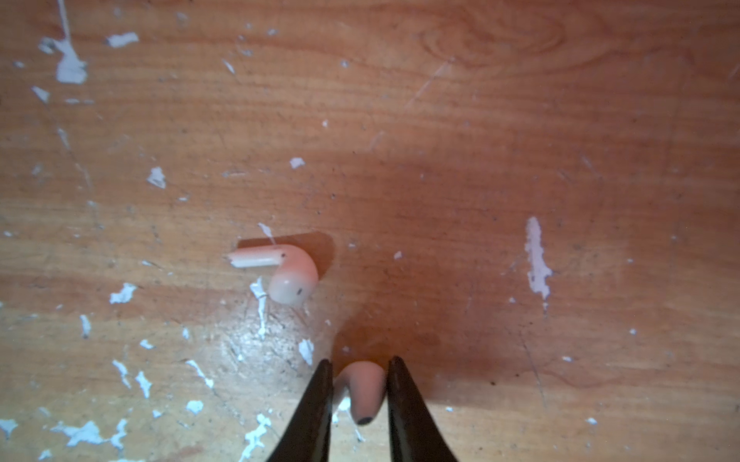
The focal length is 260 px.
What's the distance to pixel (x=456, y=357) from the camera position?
4.0 inches
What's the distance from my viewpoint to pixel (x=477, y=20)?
3.4 inches
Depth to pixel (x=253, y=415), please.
4.2 inches
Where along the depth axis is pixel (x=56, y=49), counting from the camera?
3.5 inches
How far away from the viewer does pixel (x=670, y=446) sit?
4.1 inches
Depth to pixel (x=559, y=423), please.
4.1 inches
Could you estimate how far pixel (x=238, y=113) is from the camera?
3.6 inches
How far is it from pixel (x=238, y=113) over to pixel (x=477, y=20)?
3.4 inches
